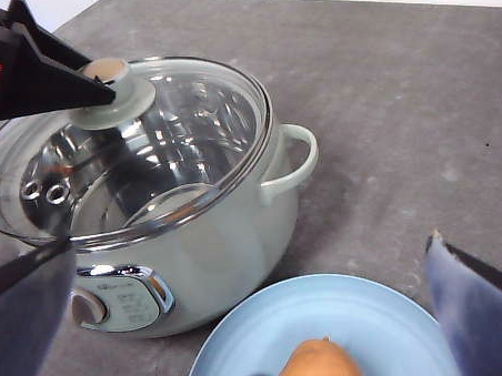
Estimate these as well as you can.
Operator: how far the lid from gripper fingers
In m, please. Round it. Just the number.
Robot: 0.40
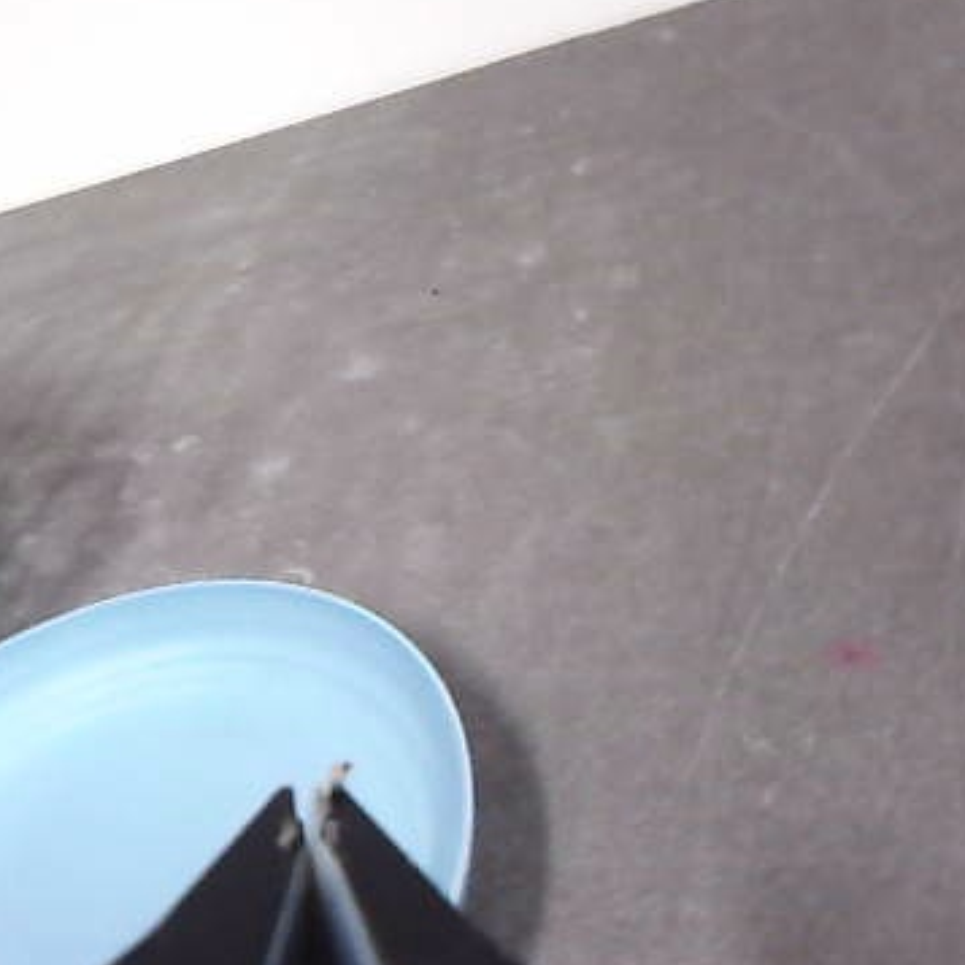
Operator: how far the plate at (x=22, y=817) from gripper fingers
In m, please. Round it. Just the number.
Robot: 0.21
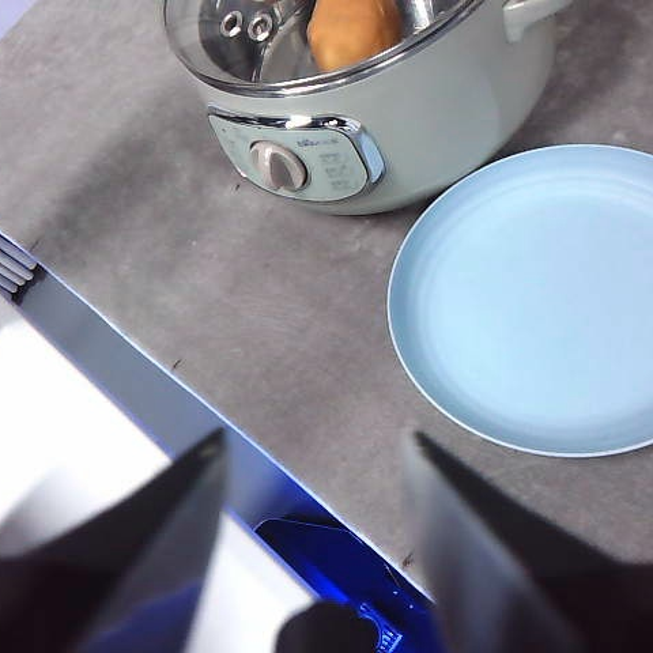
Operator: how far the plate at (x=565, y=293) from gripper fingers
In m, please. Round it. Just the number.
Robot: 0.28
